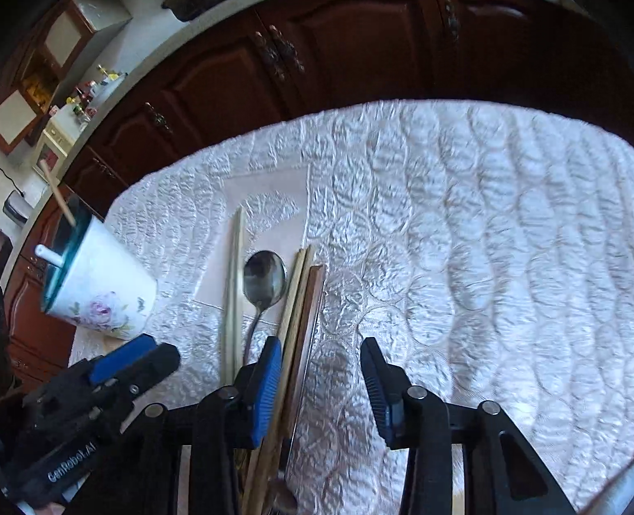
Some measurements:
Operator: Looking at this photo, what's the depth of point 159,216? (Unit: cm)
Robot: 28.5 cm, roughly.
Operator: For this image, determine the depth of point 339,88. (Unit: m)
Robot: The camera is 0.532 m from point 339,88.
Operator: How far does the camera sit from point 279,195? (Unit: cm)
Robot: It's 21.3 cm away.
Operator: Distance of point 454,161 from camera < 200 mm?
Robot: Yes
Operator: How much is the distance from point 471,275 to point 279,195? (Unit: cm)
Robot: 16.2 cm or so.
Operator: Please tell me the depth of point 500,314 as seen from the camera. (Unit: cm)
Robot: It's 11.6 cm away.
